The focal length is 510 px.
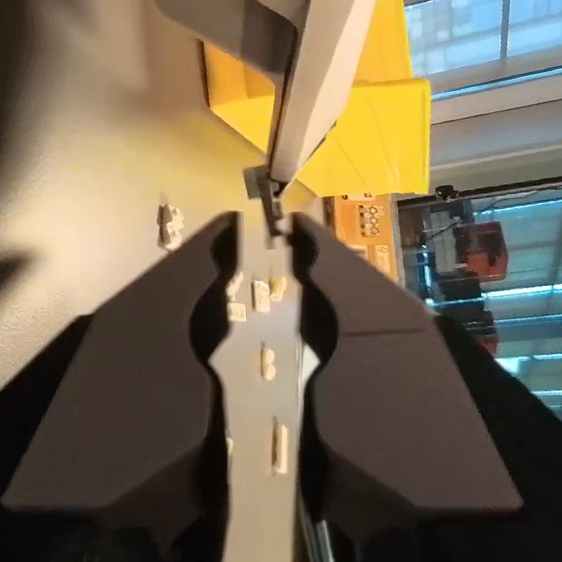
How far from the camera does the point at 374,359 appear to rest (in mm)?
87

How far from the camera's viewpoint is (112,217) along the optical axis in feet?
0.531

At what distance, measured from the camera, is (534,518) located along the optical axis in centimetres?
6.5

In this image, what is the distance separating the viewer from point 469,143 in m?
3.553

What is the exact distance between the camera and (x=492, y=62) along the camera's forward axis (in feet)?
11.202

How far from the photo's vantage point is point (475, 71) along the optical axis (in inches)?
136.76

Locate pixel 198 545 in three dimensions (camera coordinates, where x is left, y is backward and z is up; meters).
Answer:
(0.031, -0.190, -0.097)

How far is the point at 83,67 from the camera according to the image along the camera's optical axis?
0.510ft

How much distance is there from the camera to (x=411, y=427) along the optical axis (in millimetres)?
75

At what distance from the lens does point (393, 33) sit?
1.602 ft
